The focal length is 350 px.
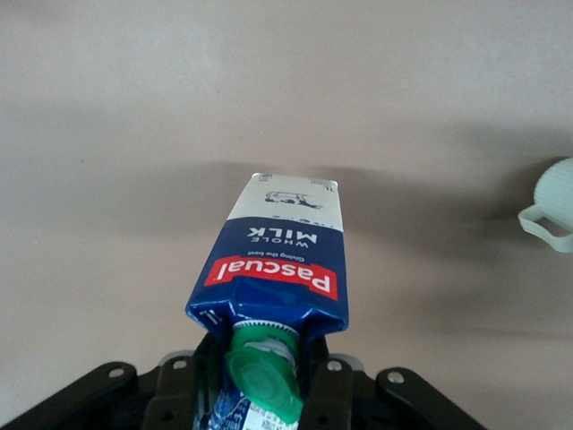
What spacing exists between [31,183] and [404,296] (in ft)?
1.75

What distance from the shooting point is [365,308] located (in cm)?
49.0

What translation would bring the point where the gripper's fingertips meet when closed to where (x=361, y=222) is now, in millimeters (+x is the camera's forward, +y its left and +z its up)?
(280, -102, 57)

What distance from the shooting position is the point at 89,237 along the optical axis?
49.2 centimetres

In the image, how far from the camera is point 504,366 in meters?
0.50

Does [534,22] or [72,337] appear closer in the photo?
[534,22]

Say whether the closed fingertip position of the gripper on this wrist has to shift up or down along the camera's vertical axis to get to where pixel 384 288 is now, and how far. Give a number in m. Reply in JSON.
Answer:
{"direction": "down", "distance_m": 0.033}

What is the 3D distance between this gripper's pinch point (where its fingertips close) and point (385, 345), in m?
0.40

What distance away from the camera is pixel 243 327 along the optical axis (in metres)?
0.14

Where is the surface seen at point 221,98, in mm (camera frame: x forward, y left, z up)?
(406, 79, 141)

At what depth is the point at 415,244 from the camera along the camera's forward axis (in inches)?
17.64

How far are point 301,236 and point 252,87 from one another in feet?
0.90

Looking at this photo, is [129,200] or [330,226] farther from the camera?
[129,200]

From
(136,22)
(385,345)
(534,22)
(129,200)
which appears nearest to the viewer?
(534,22)

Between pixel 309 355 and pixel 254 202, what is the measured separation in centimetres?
11.5

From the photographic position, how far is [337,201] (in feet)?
0.76

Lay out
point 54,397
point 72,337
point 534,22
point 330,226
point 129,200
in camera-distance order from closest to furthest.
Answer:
point 54,397 < point 330,226 < point 534,22 < point 129,200 < point 72,337

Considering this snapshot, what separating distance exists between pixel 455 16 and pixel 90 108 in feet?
1.41

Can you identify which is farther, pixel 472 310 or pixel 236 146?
pixel 472 310

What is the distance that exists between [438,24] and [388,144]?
131mm

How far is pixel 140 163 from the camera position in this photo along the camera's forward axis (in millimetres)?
444

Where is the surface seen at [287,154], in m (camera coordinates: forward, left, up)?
(0.422, 0.002, 0.078)

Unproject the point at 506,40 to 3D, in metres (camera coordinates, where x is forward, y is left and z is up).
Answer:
(0.358, -0.226, 0.185)

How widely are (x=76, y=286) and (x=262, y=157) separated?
1.167 ft

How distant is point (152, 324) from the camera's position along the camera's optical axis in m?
0.54

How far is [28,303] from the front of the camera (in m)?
0.54

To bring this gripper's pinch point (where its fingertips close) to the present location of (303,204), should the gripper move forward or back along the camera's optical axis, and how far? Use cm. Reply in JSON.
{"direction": "forward", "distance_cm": 5.7}
